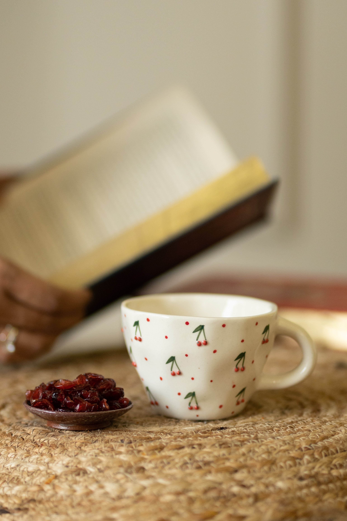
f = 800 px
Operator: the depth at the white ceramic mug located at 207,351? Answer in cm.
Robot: From the viewpoint of this photo, the white ceramic mug located at 207,351 is 48.0 cm away.
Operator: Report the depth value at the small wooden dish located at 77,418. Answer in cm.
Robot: Relative to the camera, the small wooden dish located at 77,418 sits at a depth of 47.0 cm.
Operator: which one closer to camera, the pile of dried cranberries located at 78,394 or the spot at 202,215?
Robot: Between the pile of dried cranberries located at 78,394 and the spot at 202,215, the lens is nearest to the pile of dried cranberries located at 78,394.
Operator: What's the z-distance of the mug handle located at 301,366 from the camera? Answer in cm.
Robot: The distance from the camera to the mug handle located at 301,366 is 52.3 cm.
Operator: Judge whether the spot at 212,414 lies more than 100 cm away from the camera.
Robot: no
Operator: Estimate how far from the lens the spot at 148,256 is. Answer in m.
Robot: From the lens, the spot at 148,256 is about 0.660 m away.
